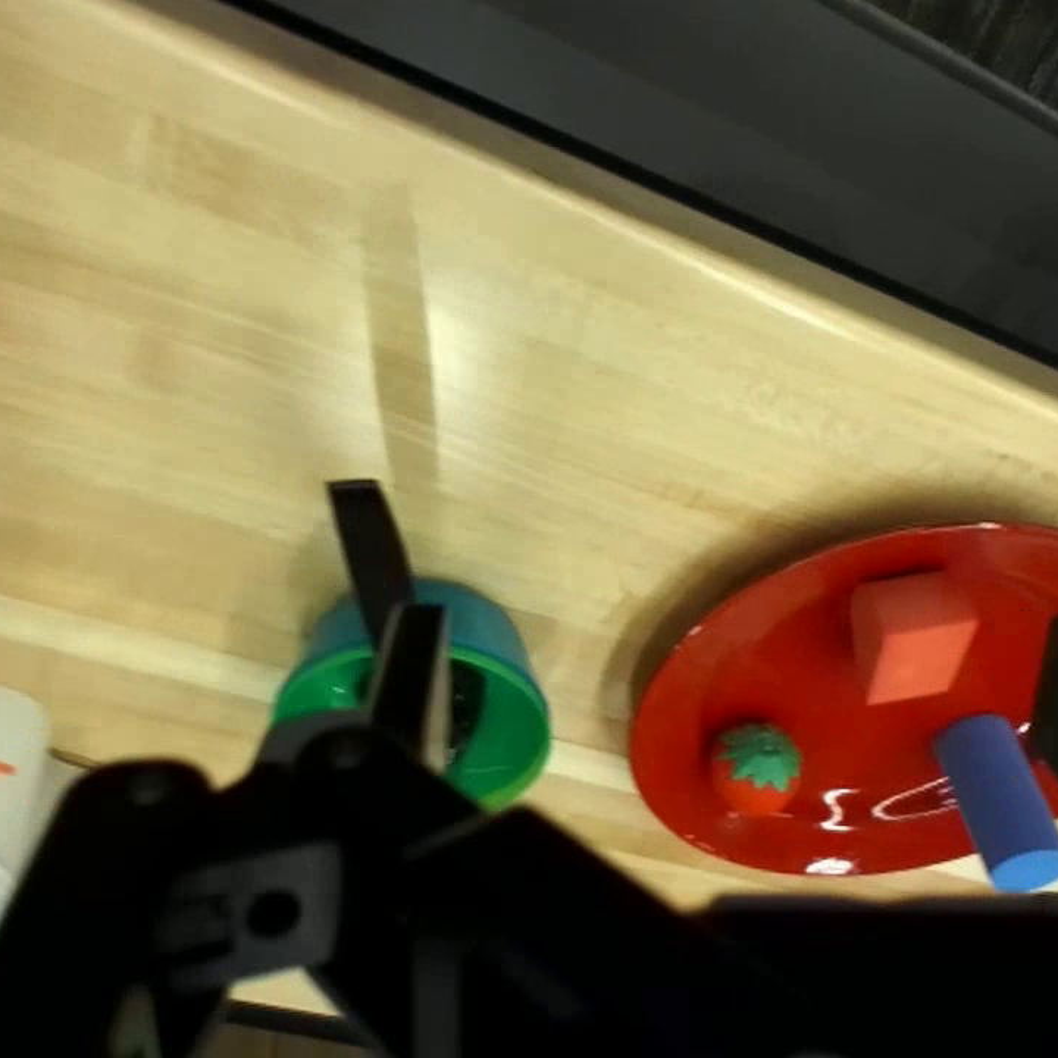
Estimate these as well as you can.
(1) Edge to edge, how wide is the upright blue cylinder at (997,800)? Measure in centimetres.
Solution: about 3.7 centimetres
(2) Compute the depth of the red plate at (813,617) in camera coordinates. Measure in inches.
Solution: about 19.0 inches
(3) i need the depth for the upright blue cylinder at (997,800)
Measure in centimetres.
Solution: about 50.1 centimetres
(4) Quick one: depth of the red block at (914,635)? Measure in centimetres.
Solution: about 43.6 centimetres
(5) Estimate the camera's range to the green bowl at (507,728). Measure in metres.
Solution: about 0.477 metres
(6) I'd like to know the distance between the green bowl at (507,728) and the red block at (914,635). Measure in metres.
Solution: about 0.177 metres
